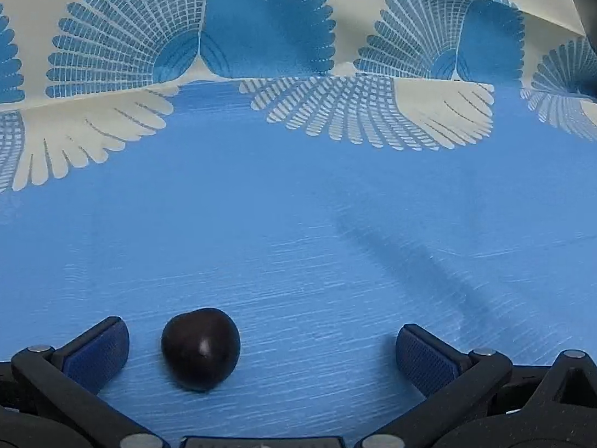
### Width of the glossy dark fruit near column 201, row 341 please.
0.025 meters.

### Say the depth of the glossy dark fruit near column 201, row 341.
0.125 meters.

